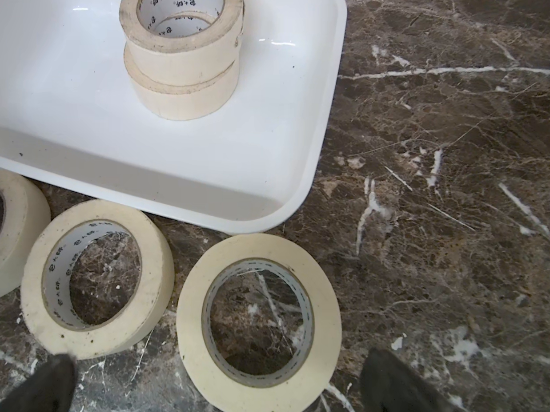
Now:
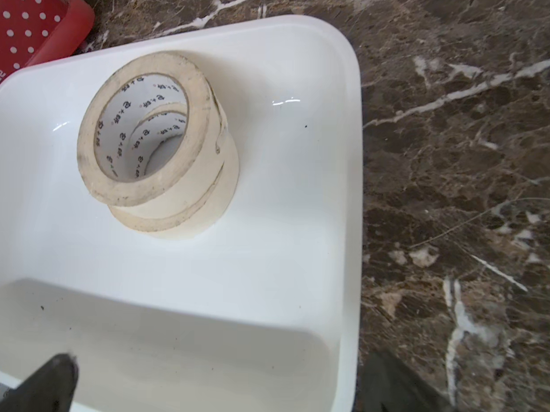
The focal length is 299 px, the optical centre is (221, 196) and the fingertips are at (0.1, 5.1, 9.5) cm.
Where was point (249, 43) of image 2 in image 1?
out of view
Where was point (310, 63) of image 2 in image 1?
[312, 17]
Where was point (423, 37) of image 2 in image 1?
[380, 35]
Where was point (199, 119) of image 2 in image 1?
[231, 11]
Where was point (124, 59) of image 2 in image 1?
out of view
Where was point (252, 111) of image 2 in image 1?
[256, 43]
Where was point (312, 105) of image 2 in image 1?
[304, 50]
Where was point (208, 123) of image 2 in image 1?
[237, 16]
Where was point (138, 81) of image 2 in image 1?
out of view
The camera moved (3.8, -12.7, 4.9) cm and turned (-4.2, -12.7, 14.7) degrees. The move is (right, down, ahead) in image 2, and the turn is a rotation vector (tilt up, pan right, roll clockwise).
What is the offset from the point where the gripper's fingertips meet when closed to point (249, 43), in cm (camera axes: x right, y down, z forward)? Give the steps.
Same point in image 1: out of view, so can't triangulate
Depth by eye ≈ 21.4 cm
Right of the camera ≈ 2.0 cm
Down from the camera ≈ -10.2 cm
Offset = (right, down, depth) - fingertips = (2.0, -10.2, 21.4) - (0.1, 5.1, 9.5) = (1.9, -15.3, 11.9) cm
Would closing now pinch that exact spot? no
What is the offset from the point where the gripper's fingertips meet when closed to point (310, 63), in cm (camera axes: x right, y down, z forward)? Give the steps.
Same point in image 1: (312, 17)
Lens distortion: small
With the camera's turn undone = (312, 17) rotated by (4.2, 12.7, -14.7) degrees = (337, -60)
Disparity in y = -60 - 63 = -123 px
Pixels from centre = -60 - 196 = -256 px
Depth = (focal length * move down - pixels from centre * move ahead) / disparity = (299 * (-12.7) - (-256) * 4.9) / (-123) = (-3797.3 - (-1254.4)) / (-123) = -2542.9 / (-123) = 20.7 cm
Right of the camera ≈ 6.2 cm
Down from the camera ≈ -8.6 cm
Offset = (right, down, depth) - fingertips = (6.2, -8.6, 20.7) - (0.1, 5.1, 9.5) = (6.1, -13.7, 11.2) cm
Would closing now pinch that exact spot? no
